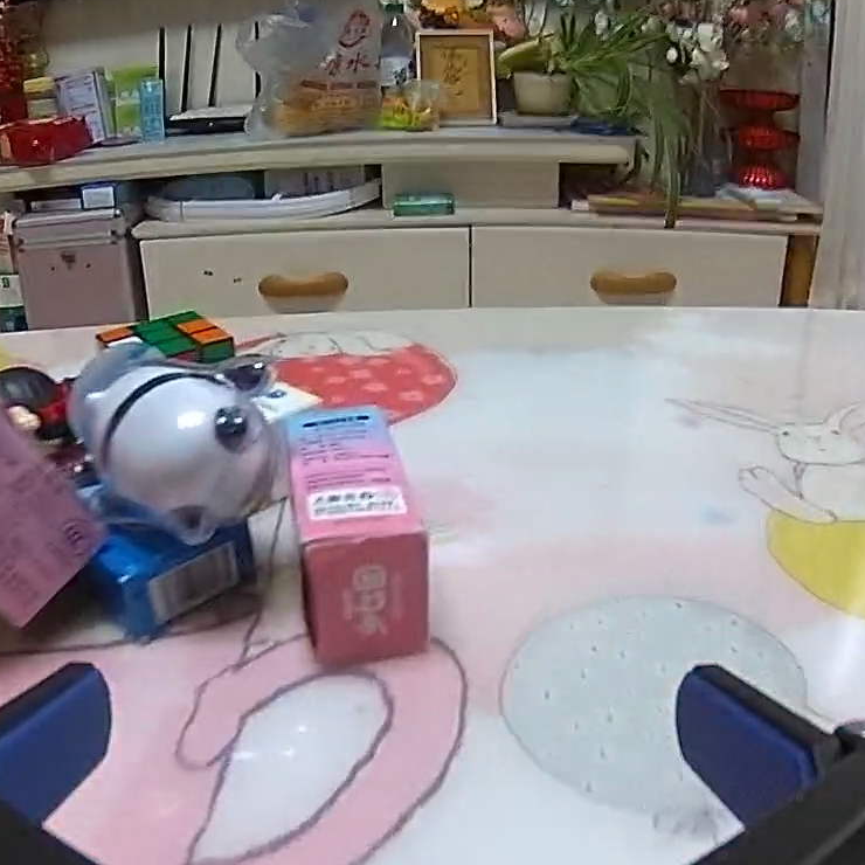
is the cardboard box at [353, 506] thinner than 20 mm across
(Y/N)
N

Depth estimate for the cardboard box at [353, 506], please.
Roughly 242 mm from the viewpoint.

